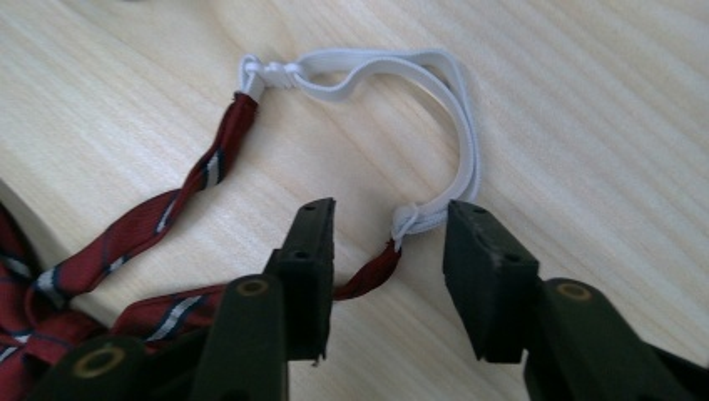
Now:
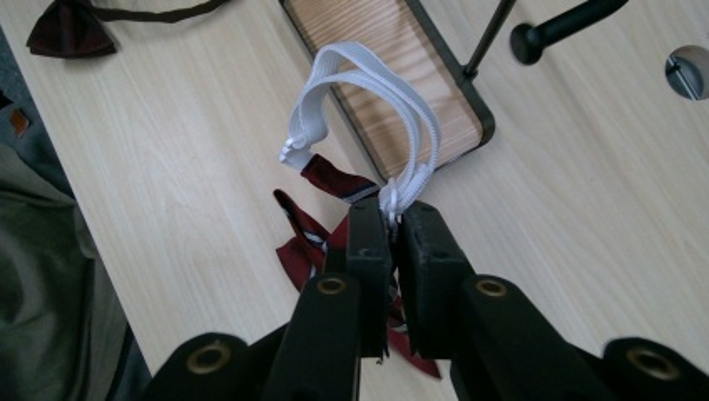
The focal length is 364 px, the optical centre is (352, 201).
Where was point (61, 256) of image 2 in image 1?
out of view
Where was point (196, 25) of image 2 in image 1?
out of view
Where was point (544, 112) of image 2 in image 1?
out of view
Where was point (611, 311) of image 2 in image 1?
out of view
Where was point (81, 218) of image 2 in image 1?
out of view
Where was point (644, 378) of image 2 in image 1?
on the gripper
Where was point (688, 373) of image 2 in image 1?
on the gripper
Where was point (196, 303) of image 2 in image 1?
out of view
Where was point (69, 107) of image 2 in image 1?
out of view
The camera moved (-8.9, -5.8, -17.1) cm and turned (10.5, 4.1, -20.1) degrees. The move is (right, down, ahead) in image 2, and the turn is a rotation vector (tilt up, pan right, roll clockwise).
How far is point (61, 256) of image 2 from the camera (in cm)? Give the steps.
Match in image 1: out of view, so can't triangulate
Estimated depth: about 34.3 cm
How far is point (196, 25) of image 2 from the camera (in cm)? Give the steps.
Match in image 1: out of view, so can't triangulate
Estimated depth: about 31.6 cm
